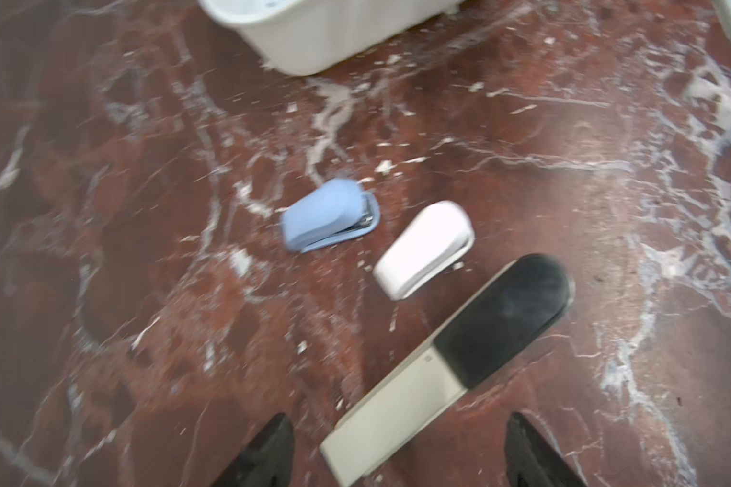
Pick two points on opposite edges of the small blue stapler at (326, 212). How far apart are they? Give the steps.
Actual size ≈ 6.3 cm
Edges: (281, 226), (375, 199)
Size in the image = sqrt((375 - 281)^2 + (226 - 199)^2) = 98 px
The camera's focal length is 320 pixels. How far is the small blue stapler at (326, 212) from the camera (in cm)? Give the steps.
Distance from the camera = focal length * actual size / size in the image = 320 * 6.3 / 98 = 20.6 cm
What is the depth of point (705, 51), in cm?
19.4
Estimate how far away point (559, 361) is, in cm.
17.8
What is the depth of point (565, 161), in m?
0.20
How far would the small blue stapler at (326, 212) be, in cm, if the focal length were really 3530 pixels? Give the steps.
Distance from the camera = focal length * actual size / size in the image = 3530 * 6.3 / 98 = 226.9 cm
